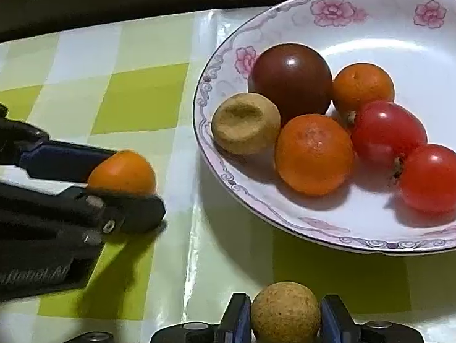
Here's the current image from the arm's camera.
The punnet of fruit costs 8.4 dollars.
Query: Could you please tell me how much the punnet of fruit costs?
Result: The punnet of fruit costs 8.4 dollars.
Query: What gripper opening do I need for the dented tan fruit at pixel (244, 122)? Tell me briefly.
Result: Roughly 29 millimetres.
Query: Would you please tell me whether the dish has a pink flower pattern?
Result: Yes, there are pink flowers around its rim.
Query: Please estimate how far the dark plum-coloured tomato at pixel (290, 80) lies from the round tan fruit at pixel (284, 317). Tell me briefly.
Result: It's about 110 millimetres.
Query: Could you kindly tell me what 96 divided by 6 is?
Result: 96 divided by 6 is 16.
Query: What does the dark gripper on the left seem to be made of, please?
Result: Black plastic, it seems
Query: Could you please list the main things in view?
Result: There is a plate of small round fruits and tomatoes, a checked tablecloth, and two grippers each holding a round item.
